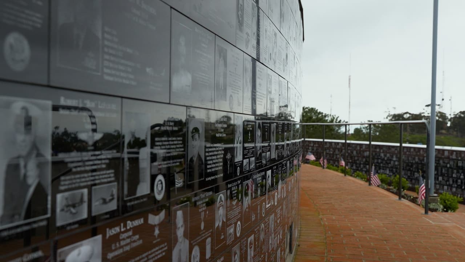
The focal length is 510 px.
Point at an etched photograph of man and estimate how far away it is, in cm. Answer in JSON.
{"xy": [136, 154], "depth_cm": 149.0}
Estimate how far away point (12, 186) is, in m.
1.314
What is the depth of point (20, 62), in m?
1.317
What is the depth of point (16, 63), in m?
1.312
